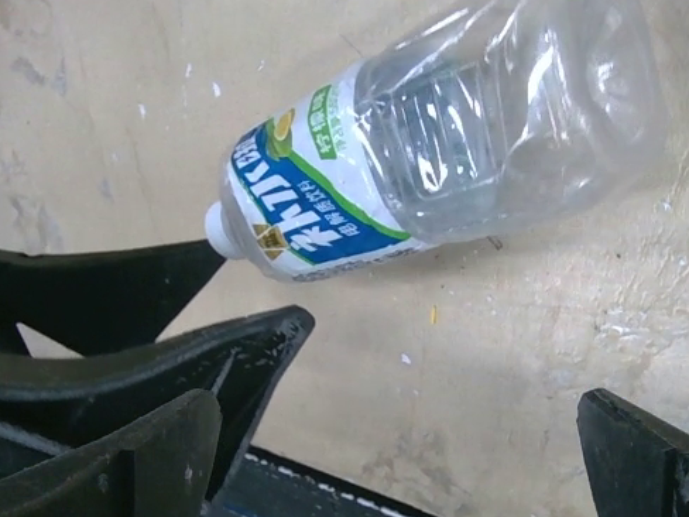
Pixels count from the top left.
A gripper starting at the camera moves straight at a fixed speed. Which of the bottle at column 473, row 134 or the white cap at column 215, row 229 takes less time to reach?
the bottle
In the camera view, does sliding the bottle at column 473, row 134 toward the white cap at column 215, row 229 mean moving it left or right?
left
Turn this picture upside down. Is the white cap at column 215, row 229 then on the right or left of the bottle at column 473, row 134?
right
